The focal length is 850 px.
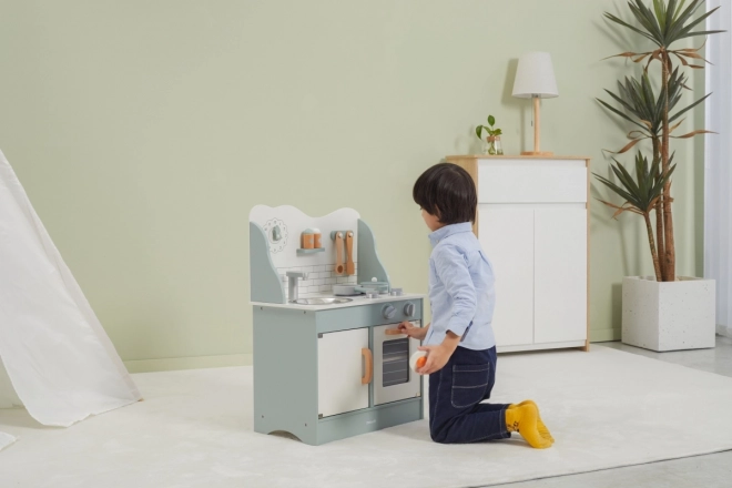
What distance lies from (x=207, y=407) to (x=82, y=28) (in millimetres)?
1940

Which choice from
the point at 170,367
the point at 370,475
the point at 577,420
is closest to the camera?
the point at 370,475

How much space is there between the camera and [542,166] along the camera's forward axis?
461cm

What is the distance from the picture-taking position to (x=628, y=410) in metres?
3.36

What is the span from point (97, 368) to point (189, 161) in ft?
4.05

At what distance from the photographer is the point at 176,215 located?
14.0 feet

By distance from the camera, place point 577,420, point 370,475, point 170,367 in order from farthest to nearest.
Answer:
point 170,367, point 577,420, point 370,475

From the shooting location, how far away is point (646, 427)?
10.2 ft

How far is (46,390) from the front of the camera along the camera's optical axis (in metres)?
3.25

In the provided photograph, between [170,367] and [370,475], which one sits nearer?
[370,475]

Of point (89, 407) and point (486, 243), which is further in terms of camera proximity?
point (486, 243)

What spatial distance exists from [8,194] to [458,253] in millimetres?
1751

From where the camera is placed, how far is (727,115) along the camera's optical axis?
514cm

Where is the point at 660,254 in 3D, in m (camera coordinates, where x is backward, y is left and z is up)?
(-4.88, -1.68, -0.06)

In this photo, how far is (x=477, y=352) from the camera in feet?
9.55

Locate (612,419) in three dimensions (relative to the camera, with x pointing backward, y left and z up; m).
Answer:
(-3.22, -0.93, -0.66)

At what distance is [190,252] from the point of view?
4305 millimetres

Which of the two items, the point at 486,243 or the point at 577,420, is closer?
the point at 577,420

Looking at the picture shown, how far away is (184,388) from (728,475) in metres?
2.29

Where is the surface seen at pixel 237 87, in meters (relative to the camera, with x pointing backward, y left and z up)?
(-4.34, 0.65, 0.80)

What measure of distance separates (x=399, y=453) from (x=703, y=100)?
3.46 m

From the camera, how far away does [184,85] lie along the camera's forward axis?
4.25 meters

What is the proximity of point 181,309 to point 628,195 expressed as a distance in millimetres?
2531
